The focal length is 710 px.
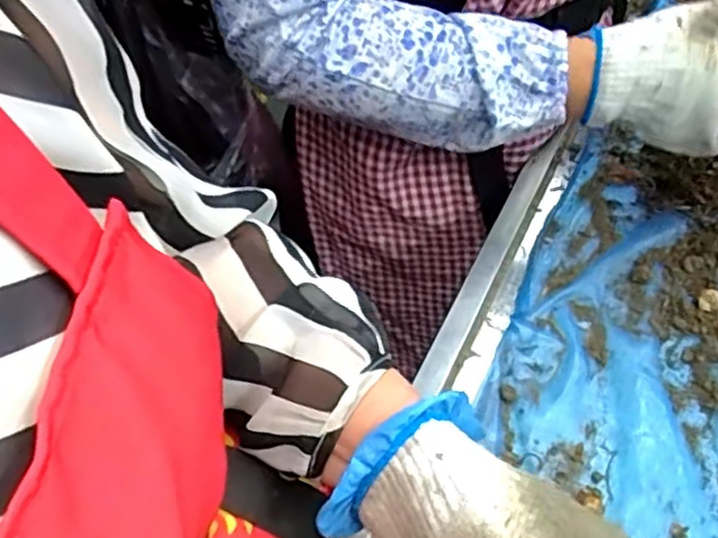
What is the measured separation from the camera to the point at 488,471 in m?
0.276

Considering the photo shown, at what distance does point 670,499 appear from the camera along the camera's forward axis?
43.6 centimetres

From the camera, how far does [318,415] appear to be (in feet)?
0.993

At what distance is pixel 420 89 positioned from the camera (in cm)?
46.6

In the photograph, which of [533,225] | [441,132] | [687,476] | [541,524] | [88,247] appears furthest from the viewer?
[533,225]

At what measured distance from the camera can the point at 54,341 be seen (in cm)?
20.4

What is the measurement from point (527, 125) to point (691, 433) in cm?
23.9

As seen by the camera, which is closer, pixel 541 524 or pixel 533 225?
pixel 541 524

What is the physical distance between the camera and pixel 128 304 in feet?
0.754

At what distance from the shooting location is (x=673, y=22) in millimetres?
446

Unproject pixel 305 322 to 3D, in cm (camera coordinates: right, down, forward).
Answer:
(-2.3, 2.4, 31.8)

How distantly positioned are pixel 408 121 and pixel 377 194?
0.397ft

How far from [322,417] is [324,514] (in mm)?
40

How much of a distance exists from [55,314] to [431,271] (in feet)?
1.592

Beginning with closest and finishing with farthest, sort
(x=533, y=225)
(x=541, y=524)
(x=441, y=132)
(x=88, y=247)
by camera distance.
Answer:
(x=88, y=247), (x=541, y=524), (x=441, y=132), (x=533, y=225)

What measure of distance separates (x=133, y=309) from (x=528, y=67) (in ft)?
1.048

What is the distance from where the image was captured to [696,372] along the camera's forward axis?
1.607 ft

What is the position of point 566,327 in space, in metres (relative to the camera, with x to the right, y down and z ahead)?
(0.155, 0.044, 0.518)

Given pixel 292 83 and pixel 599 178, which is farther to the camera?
pixel 599 178

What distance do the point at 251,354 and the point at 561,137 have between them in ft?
1.299

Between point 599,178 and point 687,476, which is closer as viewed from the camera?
point 687,476

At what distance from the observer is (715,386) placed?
0.479 meters

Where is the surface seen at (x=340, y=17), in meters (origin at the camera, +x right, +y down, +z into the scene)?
(-0.010, -0.157, 0.452)
